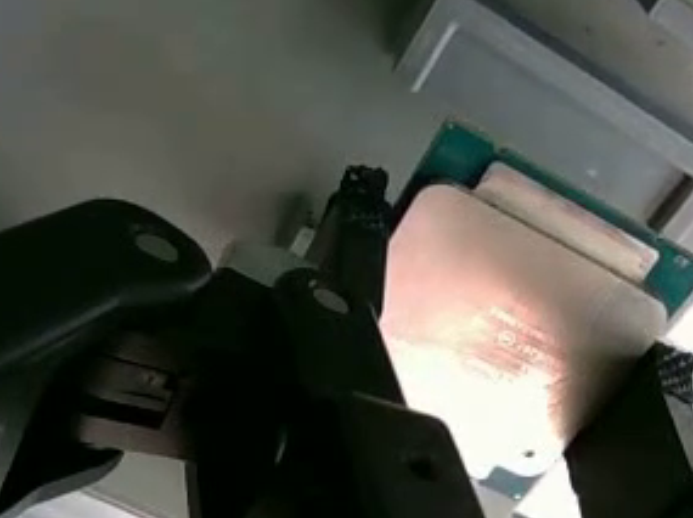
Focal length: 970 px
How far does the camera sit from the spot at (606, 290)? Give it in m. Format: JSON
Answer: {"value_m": 0.136}
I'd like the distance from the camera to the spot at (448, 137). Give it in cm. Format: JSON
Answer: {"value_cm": 13.2}
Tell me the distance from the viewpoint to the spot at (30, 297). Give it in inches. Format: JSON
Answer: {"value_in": 3.7}
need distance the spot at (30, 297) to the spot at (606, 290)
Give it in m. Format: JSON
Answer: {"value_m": 0.080}
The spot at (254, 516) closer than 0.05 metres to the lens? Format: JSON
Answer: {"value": false}
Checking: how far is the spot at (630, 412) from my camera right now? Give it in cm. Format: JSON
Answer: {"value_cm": 14.0}
